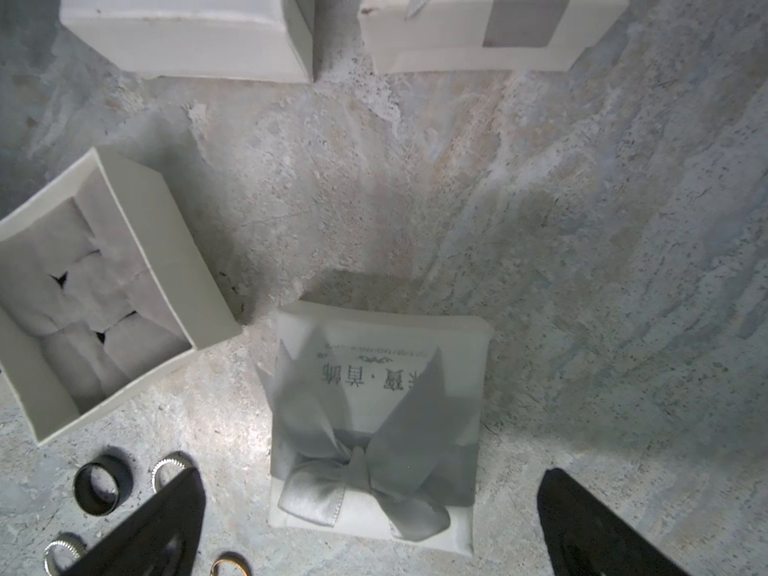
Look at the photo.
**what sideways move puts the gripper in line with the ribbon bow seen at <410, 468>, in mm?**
right 14

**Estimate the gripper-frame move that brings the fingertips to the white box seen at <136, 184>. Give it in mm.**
left 89, up 66, forward 69

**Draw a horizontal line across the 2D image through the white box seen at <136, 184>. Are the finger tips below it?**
yes

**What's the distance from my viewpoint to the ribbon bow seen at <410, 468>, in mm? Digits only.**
112

